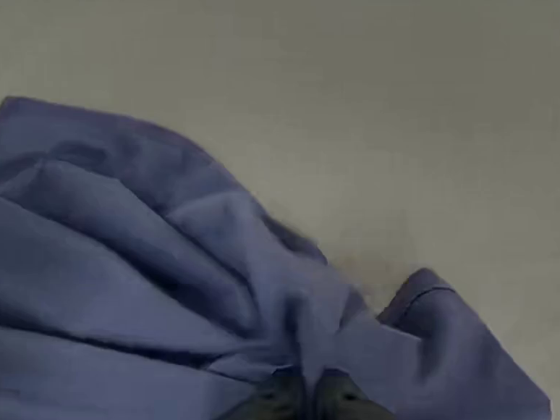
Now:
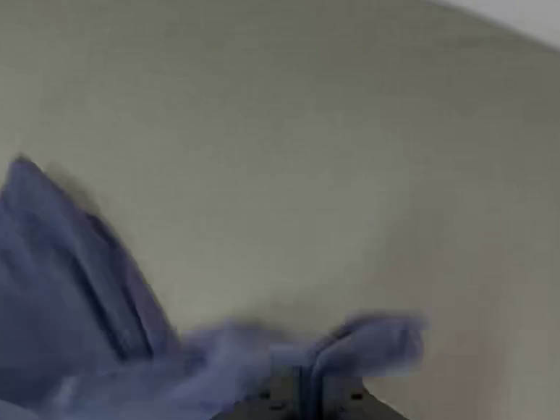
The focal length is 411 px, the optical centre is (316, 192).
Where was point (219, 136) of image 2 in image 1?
[159, 27]
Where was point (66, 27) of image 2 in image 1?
[7, 16]
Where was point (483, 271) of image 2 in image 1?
[392, 50]
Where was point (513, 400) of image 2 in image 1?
[451, 111]
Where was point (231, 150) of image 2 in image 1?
[170, 32]
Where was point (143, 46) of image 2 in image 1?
[79, 5]
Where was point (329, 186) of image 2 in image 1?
[254, 31]
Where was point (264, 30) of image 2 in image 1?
out of view
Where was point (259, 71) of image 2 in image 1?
out of view
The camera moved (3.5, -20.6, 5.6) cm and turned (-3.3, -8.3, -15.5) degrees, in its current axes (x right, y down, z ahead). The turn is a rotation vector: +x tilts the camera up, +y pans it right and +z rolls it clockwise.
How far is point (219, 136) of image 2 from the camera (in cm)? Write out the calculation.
Same point in image 1: (159, 27)
Lens distortion: too large to triangulate
Depth ≈ 40.4 cm
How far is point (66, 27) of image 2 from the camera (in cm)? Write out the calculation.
Same point in image 1: (7, 16)
Lens distortion: too large to triangulate
Depth ≈ 52.7 cm
